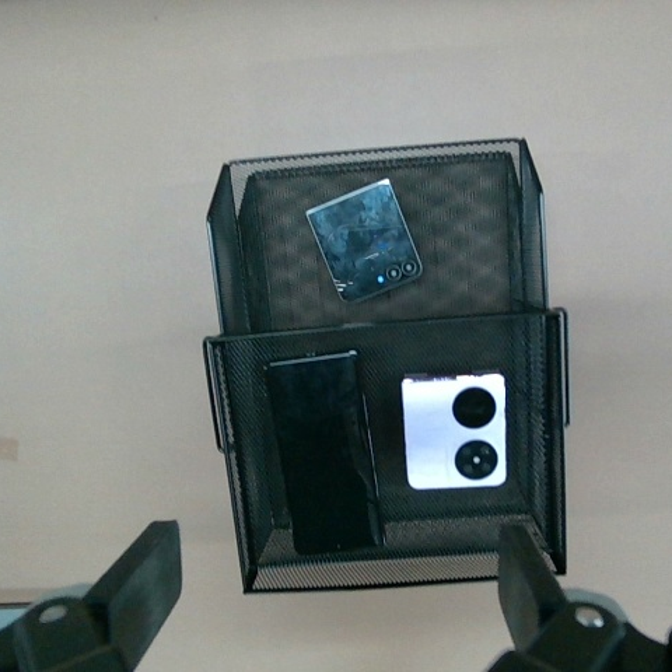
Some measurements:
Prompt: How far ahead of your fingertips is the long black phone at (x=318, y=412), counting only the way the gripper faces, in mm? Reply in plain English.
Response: Moving straight along its axis, the tool tip reaches the level of the long black phone at (x=318, y=412) after 238 millimeters.

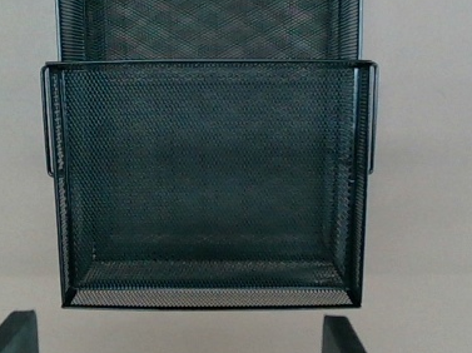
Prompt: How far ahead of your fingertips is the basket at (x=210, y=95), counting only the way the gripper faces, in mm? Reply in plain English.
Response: Moving straight along its axis, the tool tip reaches the level of the basket at (x=210, y=95) after 365 millimeters.

